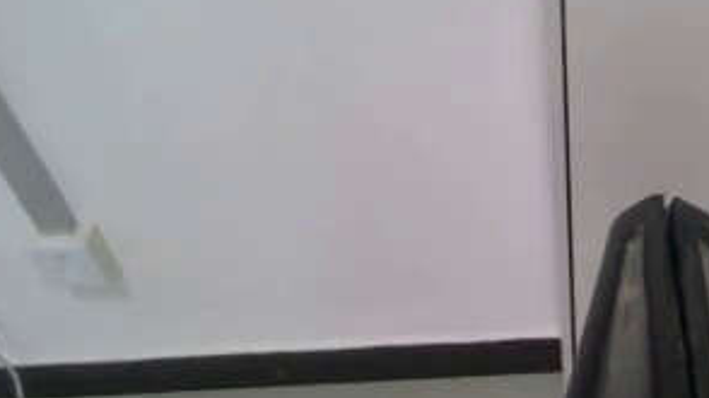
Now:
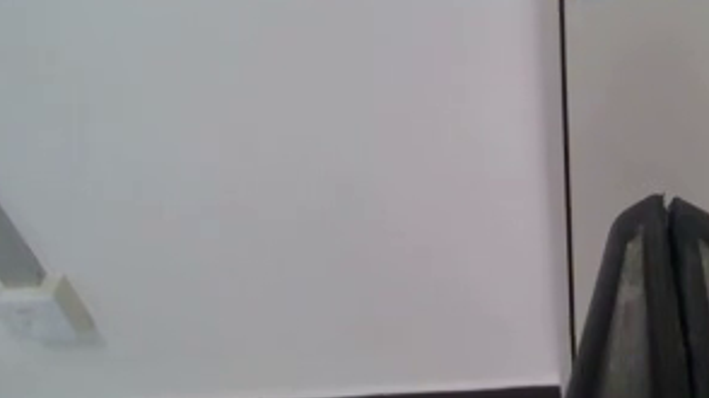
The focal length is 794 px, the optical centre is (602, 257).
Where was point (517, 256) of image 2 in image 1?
[520, 209]
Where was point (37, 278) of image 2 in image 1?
[69, 226]
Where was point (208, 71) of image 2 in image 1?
[236, 26]
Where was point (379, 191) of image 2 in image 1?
[392, 144]
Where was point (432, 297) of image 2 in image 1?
[440, 249]
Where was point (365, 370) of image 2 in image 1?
[376, 321]
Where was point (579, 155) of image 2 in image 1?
[577, 81]
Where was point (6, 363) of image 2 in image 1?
[38, 311]
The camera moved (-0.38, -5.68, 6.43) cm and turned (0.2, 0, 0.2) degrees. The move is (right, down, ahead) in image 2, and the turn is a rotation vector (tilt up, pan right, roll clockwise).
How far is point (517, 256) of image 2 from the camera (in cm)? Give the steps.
Same point in image 1: (520, 209)
Lens distortion: small
Corrected for the turn = (520, 209) rotated by (-0.2, 0, -0.2) degrees = (520, 212)
Parallax in y = 212 - 256 = -44 px
Pixels from centre = 212 - 257 = -45 px
Depth = (focal length * move down - pixels from centre * move ahead) / parallax = (794 * (-5.68) - (-45) * 6.43) / (-44) = (-4509.92 - (-289.35)) / (-44) = -4220.57 / (-44) = 95.9 cm
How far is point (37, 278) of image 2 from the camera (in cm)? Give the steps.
Same point in image 1: (69, 226)
Lens distortion: small
Corrected for the turn = (69, 226) rotated by (-0.2, 0, -0.2) degrees = (69, 231)
Parallax in y = 231 - 278 = -47 px
Pixels from centre = 231 - 257 = -26 px
Depth = (focal length * move down - pixels from centre * move ahead) / parallax = (794 * (-5.68) - (-26) * 6.43) / (-47) = (-4509.92 - (-167.18)) / (-47) = -4342.74 / (-47) = 92.4 cm
